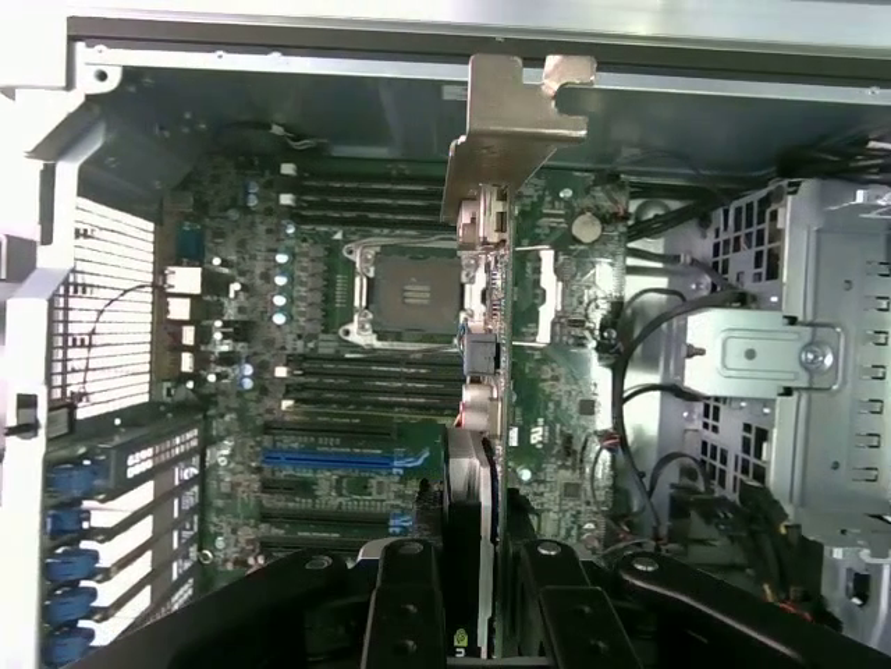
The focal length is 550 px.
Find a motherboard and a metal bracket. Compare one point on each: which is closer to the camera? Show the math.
Motherboard: pixel (316, 342), depth: about 37.7 cm
Metal bracket: pixel (756, 356), depth: about 29.9 cm
Depths: 29.9 < 37.7
Closer to the camera: metal bracket
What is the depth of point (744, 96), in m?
0.232
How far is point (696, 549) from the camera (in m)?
0.312
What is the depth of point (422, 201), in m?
0.373
